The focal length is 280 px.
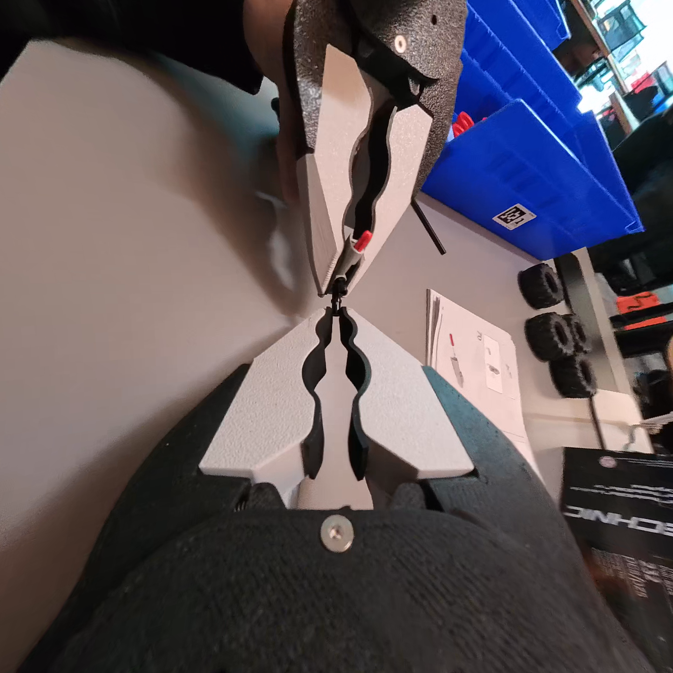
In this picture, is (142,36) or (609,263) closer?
(142,36)

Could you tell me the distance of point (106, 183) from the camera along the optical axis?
0.467 feet

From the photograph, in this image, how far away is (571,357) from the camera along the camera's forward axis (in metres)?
0.33

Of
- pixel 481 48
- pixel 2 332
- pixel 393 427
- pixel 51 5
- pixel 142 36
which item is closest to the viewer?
pixel 393 427

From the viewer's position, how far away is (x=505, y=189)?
0.29 m

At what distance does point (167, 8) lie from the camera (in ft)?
0.49

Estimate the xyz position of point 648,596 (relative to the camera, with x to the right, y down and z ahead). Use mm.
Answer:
(227, 189, 206)

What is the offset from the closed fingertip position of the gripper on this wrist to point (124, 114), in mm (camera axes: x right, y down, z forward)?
(-118, -109, 4)

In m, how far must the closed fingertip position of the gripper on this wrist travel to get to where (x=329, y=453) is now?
0.08

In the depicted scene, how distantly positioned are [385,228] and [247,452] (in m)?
0.13

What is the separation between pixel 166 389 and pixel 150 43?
200mm

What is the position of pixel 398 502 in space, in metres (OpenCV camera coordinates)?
(0.013, 0.034, 0.057)

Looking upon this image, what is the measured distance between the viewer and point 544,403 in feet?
1.01

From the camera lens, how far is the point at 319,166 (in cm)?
12.6

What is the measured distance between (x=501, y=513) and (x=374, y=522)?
2.7 centimetres

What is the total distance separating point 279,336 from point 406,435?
112mm

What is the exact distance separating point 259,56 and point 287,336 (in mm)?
149

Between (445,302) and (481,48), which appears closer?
(445,302)

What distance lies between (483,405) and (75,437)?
27.0 centimetres

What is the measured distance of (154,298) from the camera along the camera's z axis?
0.14 metres

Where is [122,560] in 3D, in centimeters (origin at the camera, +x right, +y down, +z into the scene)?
(-3.7, 3.9, 4.9)

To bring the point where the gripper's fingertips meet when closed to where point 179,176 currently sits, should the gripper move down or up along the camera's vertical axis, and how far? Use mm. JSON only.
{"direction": "up", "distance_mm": 78}

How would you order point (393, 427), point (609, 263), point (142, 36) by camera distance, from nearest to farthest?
point (393, 427) → point (142, 36) → point (609, 263)

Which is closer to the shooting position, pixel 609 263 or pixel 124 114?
pixel 124 114

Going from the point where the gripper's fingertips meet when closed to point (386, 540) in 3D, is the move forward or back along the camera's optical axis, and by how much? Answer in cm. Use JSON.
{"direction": "back", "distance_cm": 10.4}

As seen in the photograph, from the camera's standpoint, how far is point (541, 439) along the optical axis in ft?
0.94

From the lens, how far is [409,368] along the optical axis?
3.68 inches
